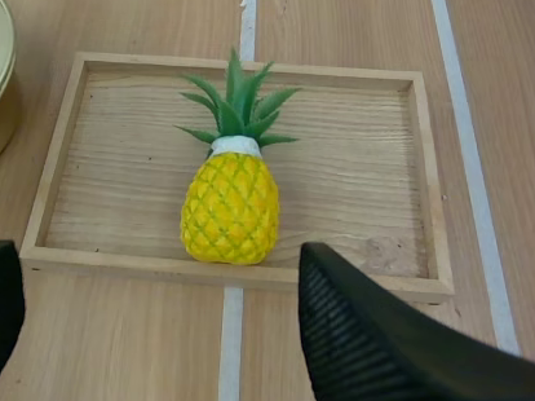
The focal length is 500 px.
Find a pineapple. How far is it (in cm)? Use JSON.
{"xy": [231, 203], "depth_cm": 27.5}
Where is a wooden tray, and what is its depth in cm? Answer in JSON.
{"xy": [358, 180], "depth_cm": 34.1}
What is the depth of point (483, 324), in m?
0.302
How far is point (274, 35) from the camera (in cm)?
41.6
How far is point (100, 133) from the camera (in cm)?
36.3
